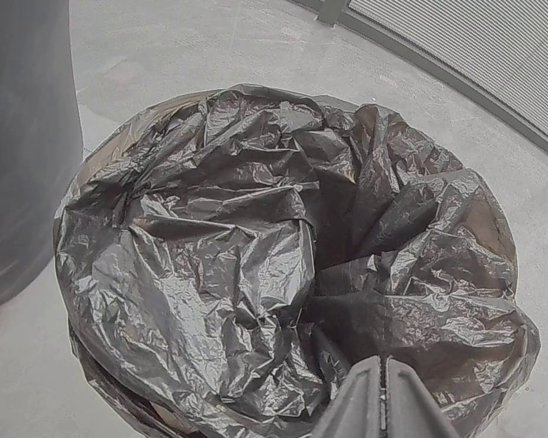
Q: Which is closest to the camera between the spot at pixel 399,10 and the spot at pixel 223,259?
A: the spot at pixel 223,259
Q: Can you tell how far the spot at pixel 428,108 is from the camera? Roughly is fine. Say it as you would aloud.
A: eighty-two centimetres
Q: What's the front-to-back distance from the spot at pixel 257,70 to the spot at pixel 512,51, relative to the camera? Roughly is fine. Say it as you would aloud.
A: seventeen centimetres
